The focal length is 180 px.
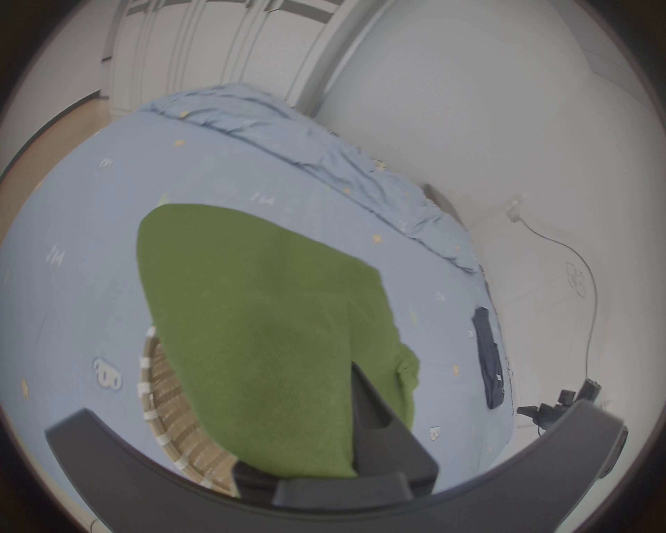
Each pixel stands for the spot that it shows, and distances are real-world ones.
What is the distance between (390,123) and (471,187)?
99.8 cm

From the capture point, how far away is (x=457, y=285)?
2.230 feet

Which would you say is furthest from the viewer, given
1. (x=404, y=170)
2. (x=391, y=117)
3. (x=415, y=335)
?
(x=404, y=170)

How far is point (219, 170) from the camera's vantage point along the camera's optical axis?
0.344m

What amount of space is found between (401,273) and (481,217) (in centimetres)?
133.3

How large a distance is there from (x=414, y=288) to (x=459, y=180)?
155.4 cm

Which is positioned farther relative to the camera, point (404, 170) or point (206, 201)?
point (404, 170)

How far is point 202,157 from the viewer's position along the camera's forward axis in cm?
33.5

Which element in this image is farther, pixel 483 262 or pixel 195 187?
pixel 483 262

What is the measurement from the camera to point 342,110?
3.559 ft

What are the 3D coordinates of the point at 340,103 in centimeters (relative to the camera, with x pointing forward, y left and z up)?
(104.0, -5.8, 120.6)

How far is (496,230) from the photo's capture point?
3.357ft

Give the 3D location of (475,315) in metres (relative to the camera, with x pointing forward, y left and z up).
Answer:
(0.645, -0.627, -0.214)

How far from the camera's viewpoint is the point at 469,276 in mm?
840

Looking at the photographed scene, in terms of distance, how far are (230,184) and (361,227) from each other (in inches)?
13.80

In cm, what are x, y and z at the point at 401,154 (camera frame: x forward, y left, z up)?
(128.8, -57.4, 93.5)

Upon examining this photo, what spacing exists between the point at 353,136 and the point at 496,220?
1.294 metres

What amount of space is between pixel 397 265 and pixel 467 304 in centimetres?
46.4

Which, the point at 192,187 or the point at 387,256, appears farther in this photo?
the point at 387,256

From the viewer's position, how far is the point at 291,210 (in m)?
0.393

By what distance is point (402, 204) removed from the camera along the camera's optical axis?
622mm

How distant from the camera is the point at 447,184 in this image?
1.423 metres

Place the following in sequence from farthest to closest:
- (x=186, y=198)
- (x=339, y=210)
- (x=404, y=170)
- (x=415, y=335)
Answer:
(x=404, y=170)
(x=339, y=210)
(x=415, y=335)
(x=186, y=198)
